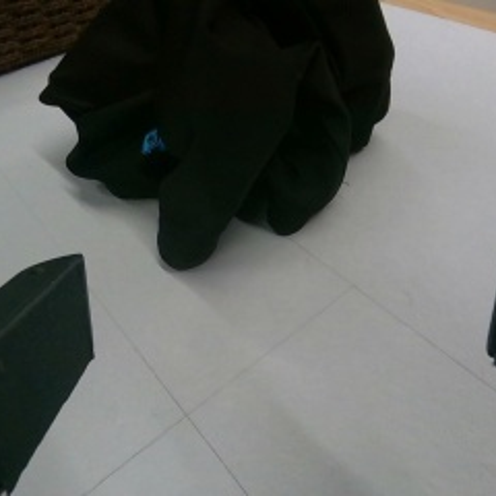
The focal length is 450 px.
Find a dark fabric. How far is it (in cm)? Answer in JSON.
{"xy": [253, 77], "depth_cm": 18.9}
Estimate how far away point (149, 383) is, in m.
0.18
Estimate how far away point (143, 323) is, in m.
0.20
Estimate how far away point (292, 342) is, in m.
0.19
